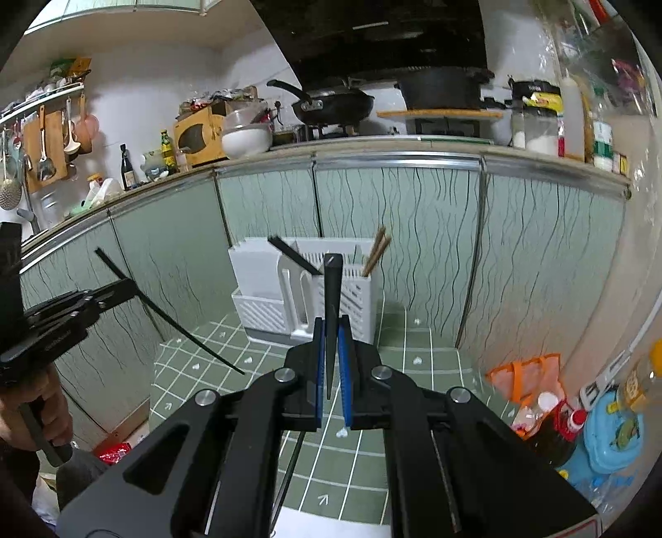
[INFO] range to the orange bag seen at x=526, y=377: 471 mm.
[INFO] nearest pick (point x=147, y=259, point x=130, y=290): Point x=130, y=290.
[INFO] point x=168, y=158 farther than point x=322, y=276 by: 750 mm.
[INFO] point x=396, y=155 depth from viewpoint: 554 mm.
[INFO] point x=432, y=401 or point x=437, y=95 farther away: Point x=437, y=95.
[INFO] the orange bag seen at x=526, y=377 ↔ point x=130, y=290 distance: 804 mm.
